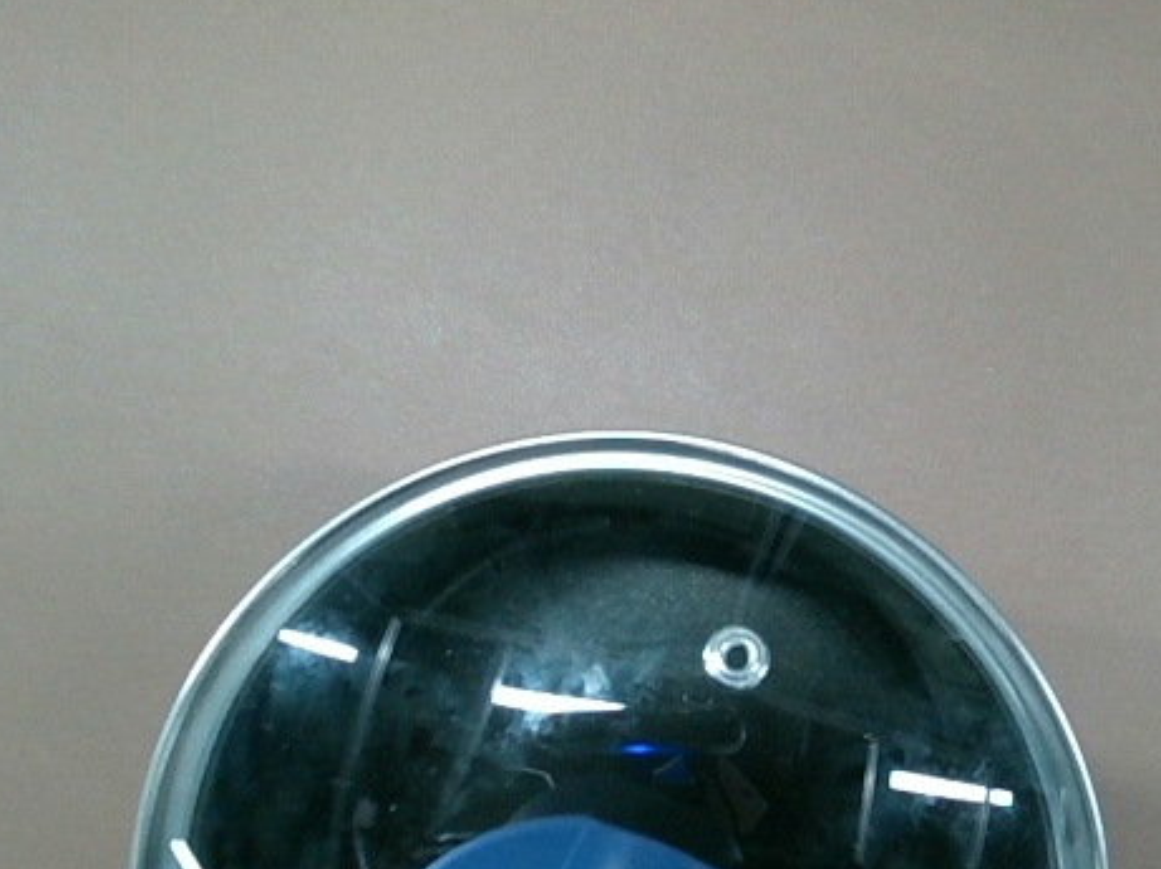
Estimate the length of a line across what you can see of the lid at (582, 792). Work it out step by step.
Real span ≈ 17.5 cm
Opposite edges: (143, 794), (1088, 790)
Span in pixels = √((1088 - 143)² + (794 - 790)²) = 945 px
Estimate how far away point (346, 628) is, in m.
0.18
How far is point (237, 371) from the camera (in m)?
0.26
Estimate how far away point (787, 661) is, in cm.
20.4
